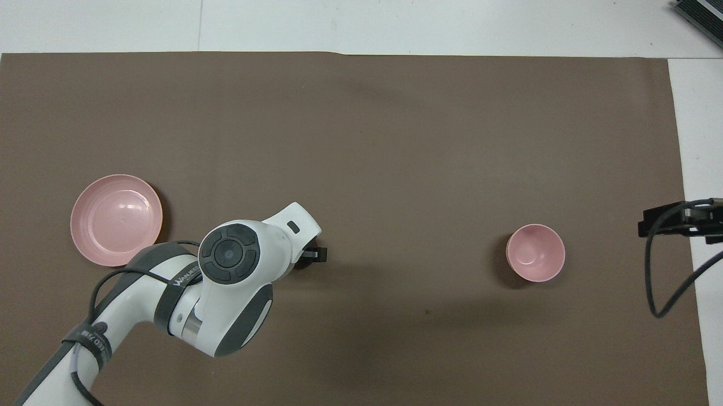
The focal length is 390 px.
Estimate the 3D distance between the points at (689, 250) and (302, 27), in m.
1.034
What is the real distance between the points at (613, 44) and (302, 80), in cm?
76.0
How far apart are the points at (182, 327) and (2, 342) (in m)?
0.655
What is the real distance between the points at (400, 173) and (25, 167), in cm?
86.2
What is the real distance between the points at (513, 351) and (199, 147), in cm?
83.7
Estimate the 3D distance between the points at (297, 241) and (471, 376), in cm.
51.6
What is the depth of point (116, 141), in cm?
89.4
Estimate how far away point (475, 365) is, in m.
0.836
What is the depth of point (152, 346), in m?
0.820
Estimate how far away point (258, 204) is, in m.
0.880
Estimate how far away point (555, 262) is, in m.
0.833
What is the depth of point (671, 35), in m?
0.955
